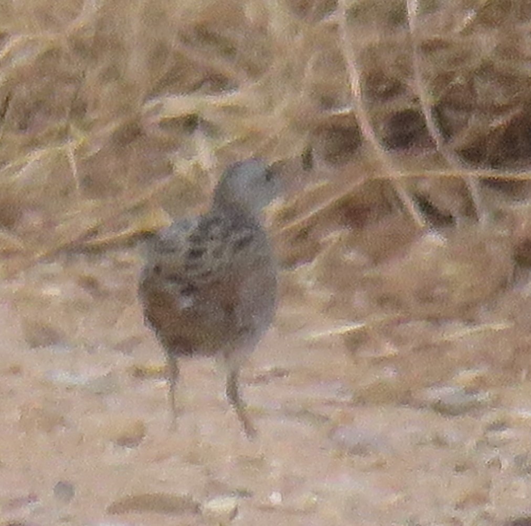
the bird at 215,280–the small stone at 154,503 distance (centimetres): 19.2
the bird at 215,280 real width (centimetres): 10.0
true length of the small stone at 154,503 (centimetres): 6.8
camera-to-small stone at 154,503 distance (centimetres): 118.5
